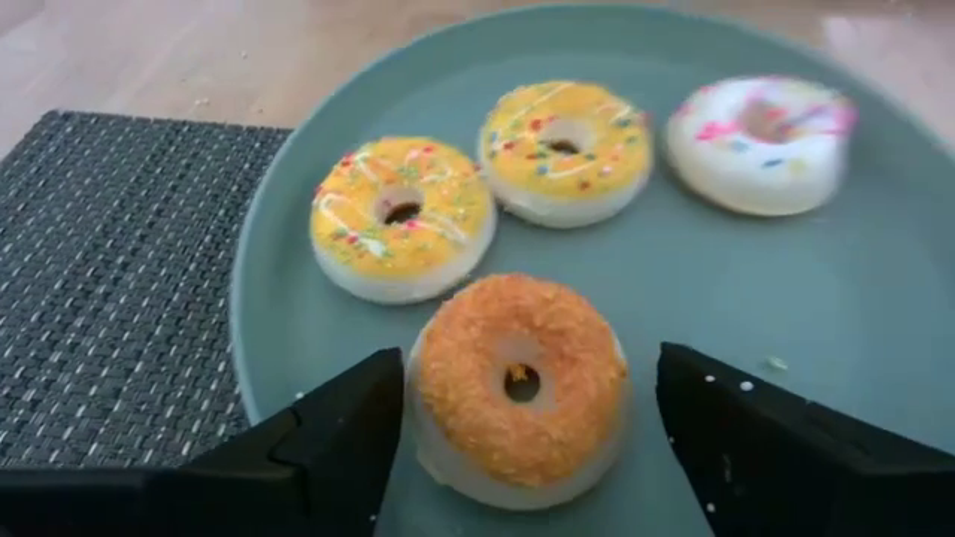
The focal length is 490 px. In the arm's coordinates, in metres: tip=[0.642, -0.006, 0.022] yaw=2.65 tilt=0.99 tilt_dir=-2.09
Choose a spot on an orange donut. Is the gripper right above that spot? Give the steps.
Orange donut: pixel (520, 379)
Where the gripper would land: (526, 358)
Error right in the image ≈ -0.002 m
Error up in the image ≈ -0.008 m
Image right, in the arm's axes = (cos(yaw), sin(yaw)) = (cos(2.65), sin(2.65)) = (-0.882, 0.472)
Image up, in the arm's axes = (-sin(yaw), cos(yaw)) = (-0.472, -0.882)
Move = error right × image right + error up × image up = -0.002 × (-0.882, 0.472) + (-0.008) × (-0.472, -0.882) = (0.006, 0.006) m
Goal = tip + move = (0.642, -0.006) + (0.006, 0.006) = (0.648, 0.000) m
Distance to move = √(0.006² + 0.006²) = 0.008 m
Lined up (within 0.02 m)? 0.008 < 0.02, so yes
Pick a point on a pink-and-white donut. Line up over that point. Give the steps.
Pink-and-white donut: pixel (761, 142)
Where the gripper would land: (526, 358)
Error right in the image ≈ 0.066 m
Error up in the image ≈ 0.056 m
Image right, in the arm's axes = (cos(yaw), sin(yaw)) = (cos(2.65), sin(2.65)) = (-0.882, 0.472)
Image up, in the arm's axes = (-sin(yaw), cos(yaw)) = (-0.472, -0.882)
Move = error right × image right + error up × image up = 0.066 × (-0.882, 0.472) + 0.056 × (-0.472, -0.882) = (-0.085, -0.018) m
Goal = tip + move = (0.642, -0.006) + (-0.085, -0.018) = (0.557, -0.024) m
Distance to move = √((-0.085)² + (-0.018)²) = 0.087 m
Lined up before the move (within 0.02 m)? 0.087 ≥ 0.02, so no
